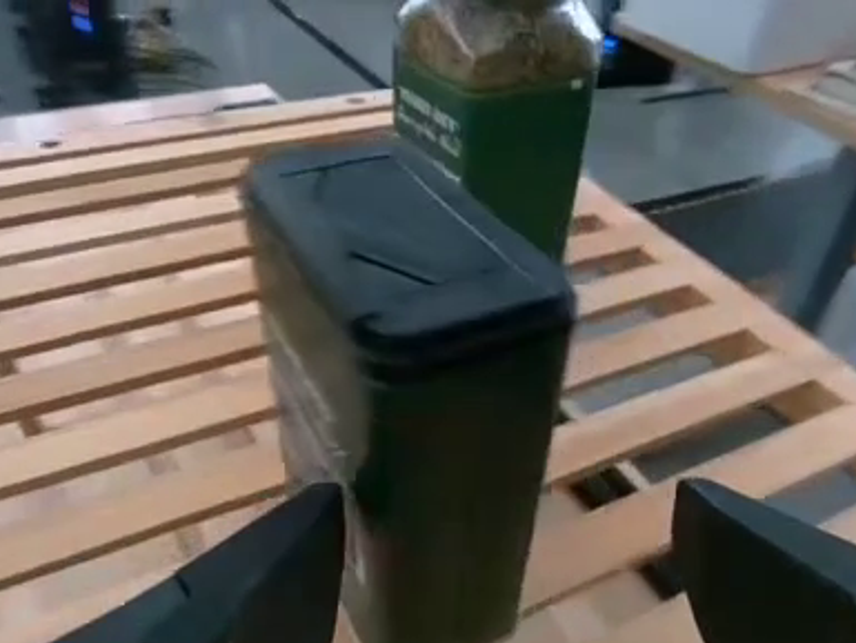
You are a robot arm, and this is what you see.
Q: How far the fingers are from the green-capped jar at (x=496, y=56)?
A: 0.119 m
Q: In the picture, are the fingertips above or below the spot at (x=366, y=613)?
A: above
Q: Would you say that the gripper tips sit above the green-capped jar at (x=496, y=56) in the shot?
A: no
